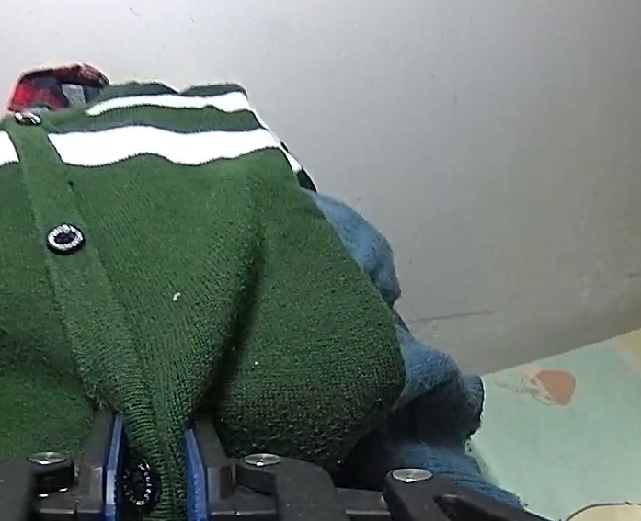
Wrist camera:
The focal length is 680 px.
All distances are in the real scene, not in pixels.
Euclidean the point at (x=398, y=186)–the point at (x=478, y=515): 0.398 m
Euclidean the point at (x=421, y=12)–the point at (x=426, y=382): 0.257 m
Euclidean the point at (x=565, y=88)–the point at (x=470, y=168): 0.097 m
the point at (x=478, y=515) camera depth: 0.085 m
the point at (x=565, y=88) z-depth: 0.477 m
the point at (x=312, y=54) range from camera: 0.422 m
